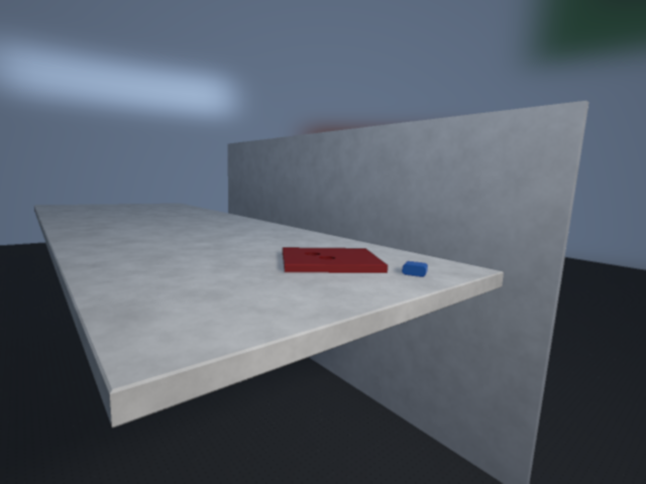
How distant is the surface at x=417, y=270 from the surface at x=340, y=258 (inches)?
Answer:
around 5.3 inches
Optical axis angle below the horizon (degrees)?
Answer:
around 10 deg
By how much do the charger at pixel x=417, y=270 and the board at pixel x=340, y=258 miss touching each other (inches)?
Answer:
around 0.9 inches
